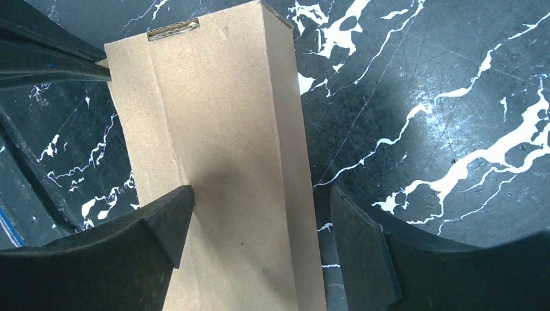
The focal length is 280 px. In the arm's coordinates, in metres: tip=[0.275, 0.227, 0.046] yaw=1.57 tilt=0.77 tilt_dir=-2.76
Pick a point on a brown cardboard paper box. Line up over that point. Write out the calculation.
Brown cardboard paper box: pixel (205, 92)
Where the gripper would land: (260, 191)
Gap right in the image ≈ -0.020 m
Gap up in the image ≈ 0.051 m
Image right, in the arm's axes = (cos(yaw), sin(yaw)) = (cos(1.57), sin(1.57)) = (0.001, 1.000)
Image up, in the arm's axes = (-sin(yaw), cos(yaw)) = (-1.000, 0.001)
Move = gap right × image right + gap up × image up = -0.020 × (0.001, 1.000) + 0.051 × (-1.000, 0.001) = (-0.051, -0.020) m
Goal = tip + move = (0.275, 0.227) + (-0.051, -0.020) = (0.224, 0.207) m
Length of the move = √((-0.051)² + (-0.020)²) = 0.055 m
Lined up before moving (within 0.02 m)? 0.055 ≥ 0.02, so no
